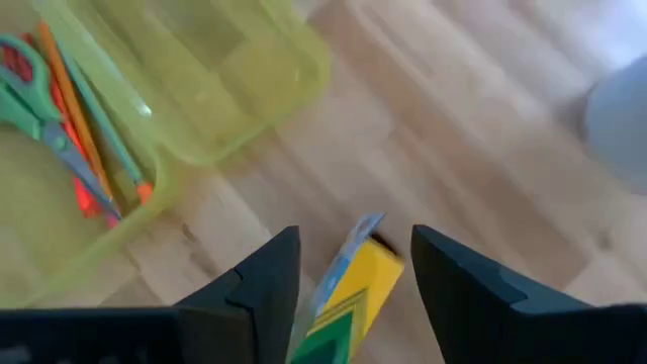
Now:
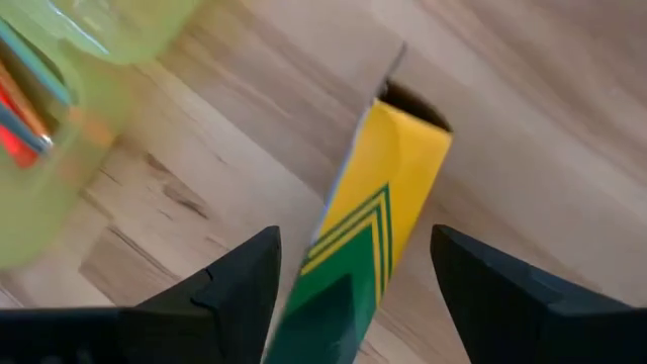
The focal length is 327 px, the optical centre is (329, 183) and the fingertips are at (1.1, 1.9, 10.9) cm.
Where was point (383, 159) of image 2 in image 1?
[366, 272]
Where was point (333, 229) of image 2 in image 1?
[330, 310]
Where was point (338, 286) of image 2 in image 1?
[327, 346]
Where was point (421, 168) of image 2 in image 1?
[386, 280]
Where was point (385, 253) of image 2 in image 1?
[358, 329]
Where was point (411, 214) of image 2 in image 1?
[377, 308]
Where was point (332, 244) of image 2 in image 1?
[328, 318]
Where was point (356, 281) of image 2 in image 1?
[338, 345]
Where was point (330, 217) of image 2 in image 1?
[329, 302]
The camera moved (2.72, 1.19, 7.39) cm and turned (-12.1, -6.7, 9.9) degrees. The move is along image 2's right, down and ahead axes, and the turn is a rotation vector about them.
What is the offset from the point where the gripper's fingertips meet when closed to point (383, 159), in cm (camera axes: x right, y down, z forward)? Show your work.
Same point in image 1: (366, 272)
Lens distortion: small
With the camera's turn undone = (366, 272) rotated by (12.1, 6.7, -9.9) degrees = (412, 191)
Shift in y = 191 - 159 = 32 px
Pixels from centre = 191 - 183 = 8 px
Depth = (focal length * move down - pixels from centre * move ahead) / shift = (327 * 1.19 - 8 * 7.39) / 32 = (389.13 - 59.12) / 32 = 330.01 / 32 = 10.3 cm
Right of the camera = (x - centre x) * depth / focal length = (383 - 329) * 10.3 / 327 = 1.7 cm
Down from the camera = (y - centre y) * depth / focal length = (159 - 183) * 10.3 / 327 = -0.8 cm
From the fingertips = (right, down, depth) - fingertips = (1.7, -0.8, 10.3) - (1.1, 1.9, 10.9) = (0.6, -2.7, -0.6) cm
Between the fingers? no
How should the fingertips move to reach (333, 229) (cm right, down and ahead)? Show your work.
Same point in image 1: (330, 310)
Lens distortion: small
With the camera's turn undone = (330, 310) rotated by (12.1, 6.7, -9.9) degrees = (382, 232)
Shift in x = 382 - 333 = 49 px
Pixels from centre = 382 - 329 = 53 px
Depth = (focal length * move right - pixels from centre * move ahead) / shift = (327 * 2.72 - 53 * 7.39) / 49 = (889.44 - 391.67) / 49 = 497.77 / 49 = 10.2 cm
Right of the camera = (x - centre x) * depth / focal length = (333 - 329) * 10.2 / 327 = 0.1 cm
Down from the camera = (y - centre y) * depth / focal length = (229 - 183) * 10.2 / 327 = 1.4 cm
From the fingertips = (right, down, depth) - fingertips = (0.1, 1.4, 10.2) - (1.1, 1.9, 10.9) = (-1.0, -0.5, -0.7) cm
Between the fingers? yes
